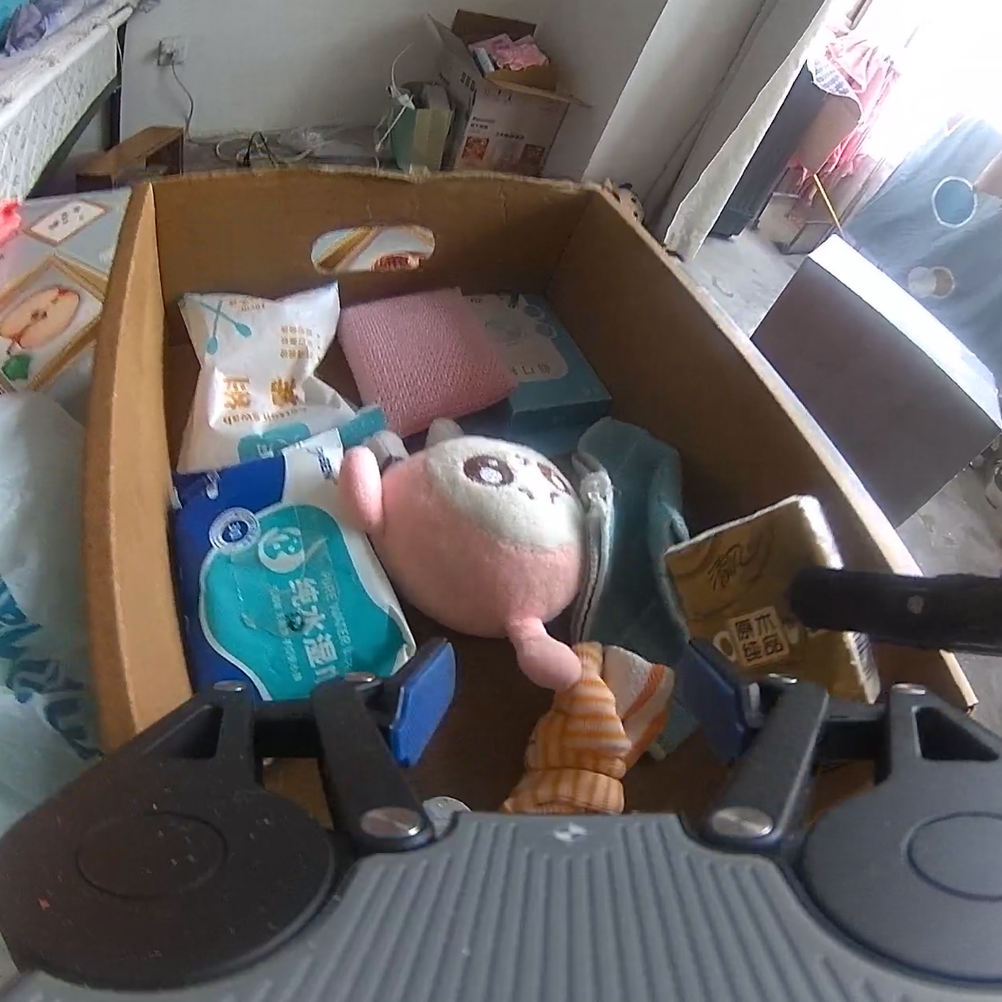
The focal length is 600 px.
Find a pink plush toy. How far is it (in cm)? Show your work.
Pixel: (475, 524)
Opposite edges: (381, 560), (582, 564)
Size in pixels = sqrt((582 - 381)^2 + (564 - 560)^2) = 201 px
Physical size: about 8.0 cm
Distance from the camera = focal length * physical size / size in pixels = 600 * 8.0 / 201 = 23.9 cm
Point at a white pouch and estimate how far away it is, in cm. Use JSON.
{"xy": [259, 401], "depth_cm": 27.2}
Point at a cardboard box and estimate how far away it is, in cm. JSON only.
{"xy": [673, 362], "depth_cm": 33.2}
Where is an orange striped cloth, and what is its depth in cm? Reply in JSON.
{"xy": [599, 724], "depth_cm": 20.4}
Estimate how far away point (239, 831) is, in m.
0.053
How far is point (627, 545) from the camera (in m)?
0.264
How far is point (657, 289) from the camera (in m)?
0.331
